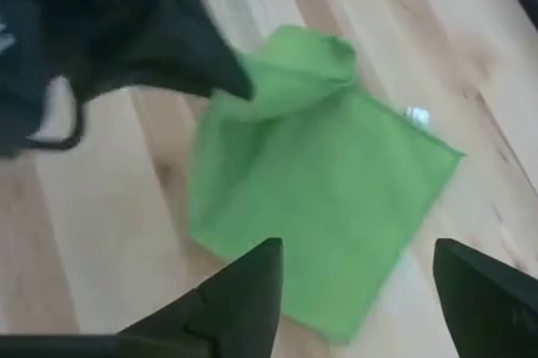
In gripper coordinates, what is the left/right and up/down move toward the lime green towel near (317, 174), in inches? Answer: 0.6 inches left and 2.4 inches down
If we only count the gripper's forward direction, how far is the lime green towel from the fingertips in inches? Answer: 9.2 inches
